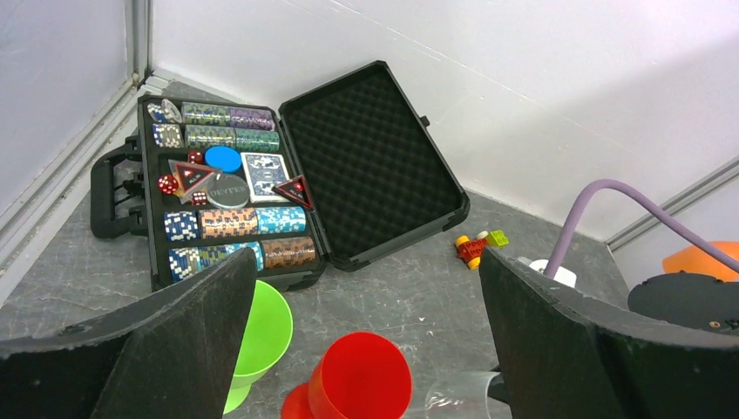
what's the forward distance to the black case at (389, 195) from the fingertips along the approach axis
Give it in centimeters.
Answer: ~29.6 cm
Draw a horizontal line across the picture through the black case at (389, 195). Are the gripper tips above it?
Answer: no
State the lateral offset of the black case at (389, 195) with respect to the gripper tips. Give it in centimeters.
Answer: right by 2.4 cm
